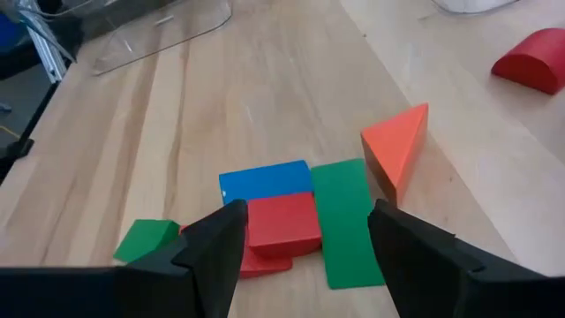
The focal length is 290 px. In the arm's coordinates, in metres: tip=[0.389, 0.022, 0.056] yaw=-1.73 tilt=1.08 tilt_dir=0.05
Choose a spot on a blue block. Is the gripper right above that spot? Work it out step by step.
Blue block: pixel (266, 180)
Where the gripper would land: (341, 257)
Offset right in the image ≈ -0.040 m
Offset up in the image ≈ 0.052 m
Image right, in the arm's axes = (cos(yaw), sin(yaw)) = (cos(-1.73), sin(-1.73)) = (-0.159, -0.987)
Image up, in the arm's axes = (-sin(yaw), cos(yaw)) = (0.987, -0.159)
Move = offset right × image right + offset up × image up = -0.040 × (-0.159, -0.987) + 0.052 × (0.987, -0.159) = (0.058, 0.031) m
Target = tip + move = (0.389, 0.022) + (0.058, 0.031) = (0.447, 0.053) m
Distance to move = √(0.058² + 0.031²) = 0.066 m
Lined up (within 0.02 m)? 0.066 ≥ 0.02, so no
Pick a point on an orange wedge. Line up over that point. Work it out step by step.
Orange wedge: pixel (397, 146)
Where the gripper would land: (341, 257)
Offset right in the image ≈ 0.041 m
Offset up in the image ≈ 0.047 m
Image right, in the arm's axes = (cos(yaw), sin(yaw)) = (cos(-1.73), sin(-1.73)) = (-0.159, -0.987)
Image up, in the arm's axes = (-sin(yaw), cos(yaw)) = (0.987, -0.159)
Move = offset right × image right + offset up × image up = 0.041 × (-0.159, -0.987) + 0.047 × (0.987, -0.159) = (0.040, -0.048) m
Target = tip + move = (0.389, 0.022) + (0.040, -0.048) = (0.429, -0.026) m
Distance to move = √(0.040² + (-0.048)²) = 0.062 m
Lined up to begin with (within 0.02 m)? 0.062 ≥ 0.02, so no
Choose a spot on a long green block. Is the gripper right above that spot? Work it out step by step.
Long green block: pixel (346, 222)
Where the gripper would land: (341, 257)
Offset right in the image ≈ 0.007 m
Offset up in the image ≈ 0.016 m
Image right, in the arm's axes = (cos(yaw), sin(yaw)) = (cos(-1.73), sin(-1.73)) = (-0.159, -0.987)
Image up, in the arm's axes = (-sin(yaw), cos(yaw)) = (0.987, -0.159)
Move = offset right × image right + offset up × image up = 0.007 × (-0.159, -0.987) + 0.016 × (0.987, -0.159) = (0.015, -0.009) m
Target = tip + move = (0.389, 0.022) + (0.015, -0.009) = (0.404, 0.013) m
Distance to move = √(0.015² + (-0.009)²) = 0.017 m
Lined up (within 0.02 m)? 0.017 < 0.02, so yes
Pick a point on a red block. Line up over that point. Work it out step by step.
Red block: pixel (281, 222)
Where the gripper would land: (341, 257)
Offset right in the image ≈ -0.027 m
Offset up in the image ≈ 0.018 m
Image right, in the arm's axes = (cos(yaw), sin(yaw)) = (cos(-1.73), sin(-1.73)) = (-0.159, -0.987)
Image up, in the arm's axes = (-sin(yaw), cos(yaw)) = (0.987, -0.159)
Move = offset right × image right + offset up × image up = -0.027 × (-0.159, -0.987) + 0.018 × (0.987, -0.159) = (0.022, 0.024) m
Target = tip + move = (0.389, 0.022) + (0.022, 0.024) = (0.411, 0.046) m
Distance to move = √(0.022² + 0.024²) = 0.033 m
Lined up to begin with (within 0.02 m)? 0.033 ≥ 0.02, so no
